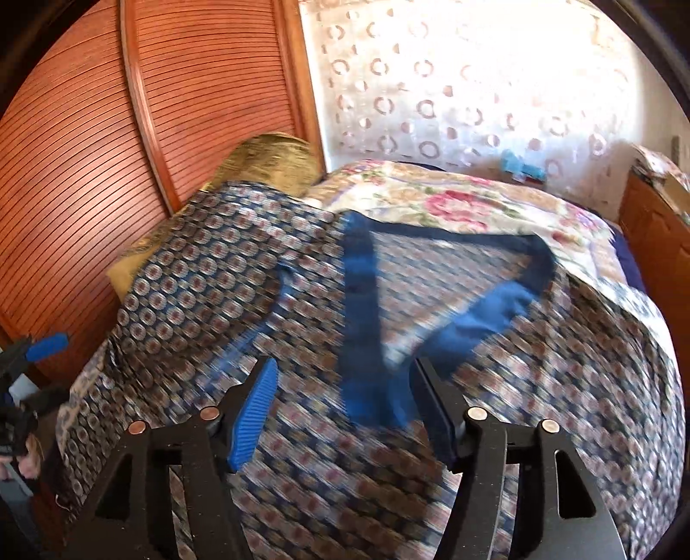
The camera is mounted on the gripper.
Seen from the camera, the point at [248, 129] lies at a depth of 0.827 metres.
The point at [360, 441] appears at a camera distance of 0.140 metres.
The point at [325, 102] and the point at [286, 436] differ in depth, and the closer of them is the point at [286, 436].
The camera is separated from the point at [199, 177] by 0.721 metres.
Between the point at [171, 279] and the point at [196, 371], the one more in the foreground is the point at [196, 371].
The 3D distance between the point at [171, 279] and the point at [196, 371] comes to 0.095 metres.
